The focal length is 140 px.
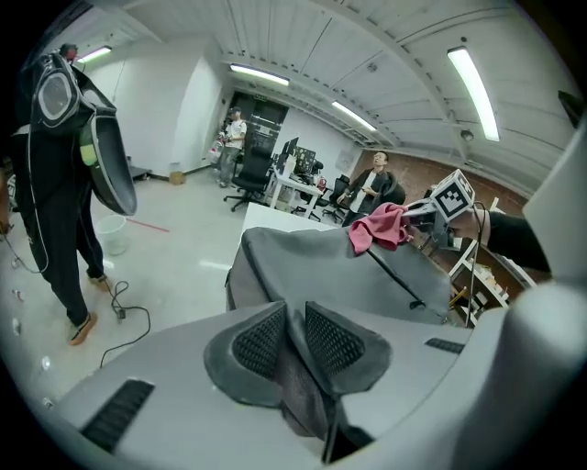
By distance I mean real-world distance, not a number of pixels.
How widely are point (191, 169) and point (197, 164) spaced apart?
353 millimetres

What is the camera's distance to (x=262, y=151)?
2.307 meters

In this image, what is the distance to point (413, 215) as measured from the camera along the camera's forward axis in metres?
0.266

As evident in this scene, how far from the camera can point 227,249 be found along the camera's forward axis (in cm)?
137.2

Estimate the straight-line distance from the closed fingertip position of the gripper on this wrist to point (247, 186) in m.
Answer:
2.165

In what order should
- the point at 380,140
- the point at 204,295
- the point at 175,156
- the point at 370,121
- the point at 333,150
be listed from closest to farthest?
1. the point at 204,295
2. the point at 175,156
3. the point at 370,121
4. the point at 380,140
5. the point at 333,150

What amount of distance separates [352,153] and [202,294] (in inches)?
231.86

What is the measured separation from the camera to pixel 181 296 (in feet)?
2.567

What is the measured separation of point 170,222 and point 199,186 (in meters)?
1.395

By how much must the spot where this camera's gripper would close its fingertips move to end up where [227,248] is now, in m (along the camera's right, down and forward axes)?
(-0.732, 0.096, 1.274)

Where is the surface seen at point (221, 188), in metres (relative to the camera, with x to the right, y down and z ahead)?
(-1.555, -0.966, 2.657)

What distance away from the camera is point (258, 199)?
2.682 m

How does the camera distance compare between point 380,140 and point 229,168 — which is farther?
point 380,140

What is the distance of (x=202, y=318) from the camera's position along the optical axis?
74.2 cm

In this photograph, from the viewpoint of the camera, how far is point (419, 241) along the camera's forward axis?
232.8 centimetres

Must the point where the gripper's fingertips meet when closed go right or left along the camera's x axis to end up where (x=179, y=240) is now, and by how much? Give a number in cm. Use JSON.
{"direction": "left", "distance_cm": 118.5}

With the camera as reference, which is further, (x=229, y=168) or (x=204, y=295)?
(x=229, y=168)

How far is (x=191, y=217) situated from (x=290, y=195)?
1.846 m

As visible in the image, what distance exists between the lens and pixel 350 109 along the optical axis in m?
2.319

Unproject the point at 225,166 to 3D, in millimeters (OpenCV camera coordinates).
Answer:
(-1484, -1438, 2594)

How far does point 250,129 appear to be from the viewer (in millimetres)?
3843

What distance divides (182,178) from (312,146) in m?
4.093

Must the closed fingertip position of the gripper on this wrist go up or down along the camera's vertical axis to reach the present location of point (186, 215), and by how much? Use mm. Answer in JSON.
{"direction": "up", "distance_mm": 301}

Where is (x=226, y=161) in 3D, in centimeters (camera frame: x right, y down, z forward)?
(-145.3, -154.2, 255.0)

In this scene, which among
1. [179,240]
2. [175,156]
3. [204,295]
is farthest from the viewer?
[175,156]

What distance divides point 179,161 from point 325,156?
4.429 metres

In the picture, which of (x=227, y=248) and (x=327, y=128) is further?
(x=327, y=128)
